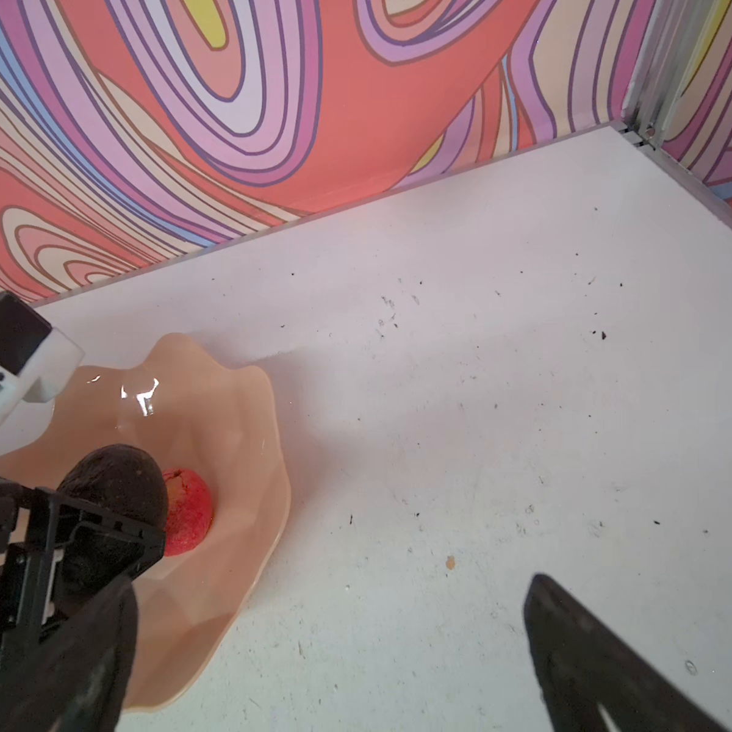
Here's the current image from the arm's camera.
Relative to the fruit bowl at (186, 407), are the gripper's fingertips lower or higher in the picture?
The gripper's fingertips are lower in the picture.
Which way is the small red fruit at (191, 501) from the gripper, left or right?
left
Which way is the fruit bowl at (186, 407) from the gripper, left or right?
left
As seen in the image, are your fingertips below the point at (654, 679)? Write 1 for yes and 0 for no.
0.
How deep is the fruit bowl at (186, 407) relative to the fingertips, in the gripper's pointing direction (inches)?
9.9 in or so.
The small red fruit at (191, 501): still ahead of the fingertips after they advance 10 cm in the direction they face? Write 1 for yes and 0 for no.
1
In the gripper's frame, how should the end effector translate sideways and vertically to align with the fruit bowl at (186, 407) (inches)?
Go 4.8 in left and 4.4 in down.
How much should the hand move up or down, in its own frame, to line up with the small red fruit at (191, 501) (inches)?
It's 5.3 in down in the gripper's frame.
